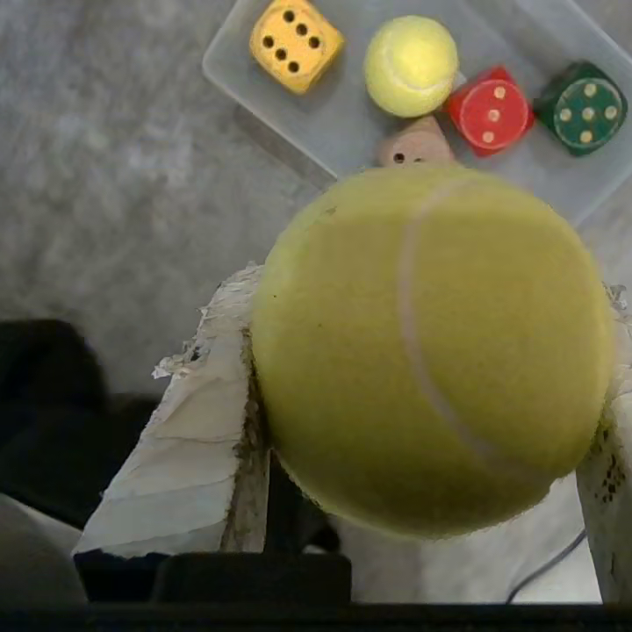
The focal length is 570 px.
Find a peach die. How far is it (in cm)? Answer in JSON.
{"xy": [414, 146], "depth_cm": 38.9}
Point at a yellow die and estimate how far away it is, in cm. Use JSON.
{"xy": [296, 44], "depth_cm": 36.6}
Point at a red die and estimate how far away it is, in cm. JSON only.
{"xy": [489, 111], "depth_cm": 37.9}
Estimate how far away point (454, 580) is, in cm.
63.2
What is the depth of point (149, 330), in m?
0.521
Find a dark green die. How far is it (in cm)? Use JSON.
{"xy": [580, 107], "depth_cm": 37.6}
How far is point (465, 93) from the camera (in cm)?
37.8
